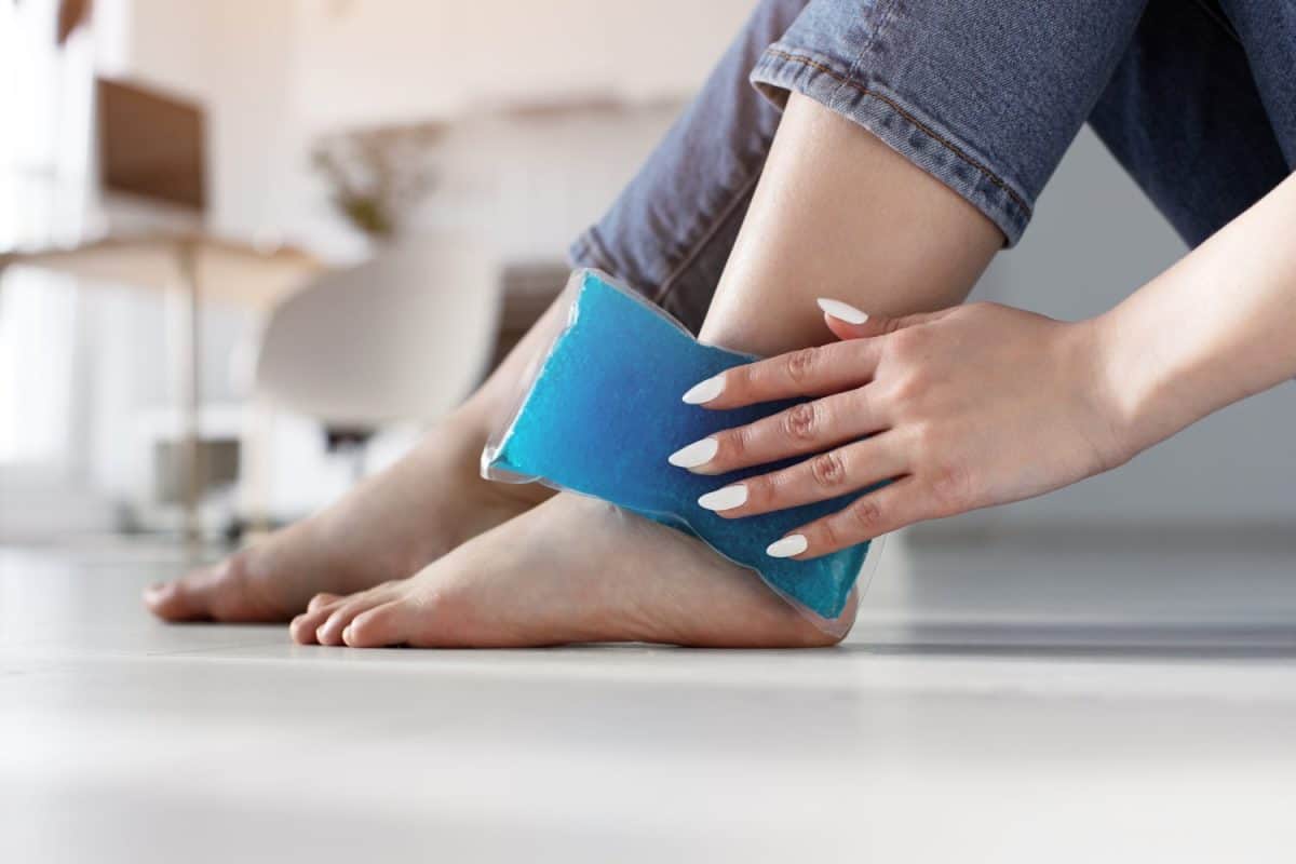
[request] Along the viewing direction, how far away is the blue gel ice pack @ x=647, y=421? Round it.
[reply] About 90 centimetres from the camera.
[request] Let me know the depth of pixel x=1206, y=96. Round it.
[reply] The camera is 99 centimetres from pixel x=1206, y=96.
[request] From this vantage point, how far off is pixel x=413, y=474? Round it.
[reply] Around 116 centimetres.
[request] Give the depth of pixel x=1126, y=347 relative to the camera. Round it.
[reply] Maybe 84 centimetres.
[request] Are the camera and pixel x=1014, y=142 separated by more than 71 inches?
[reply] No.
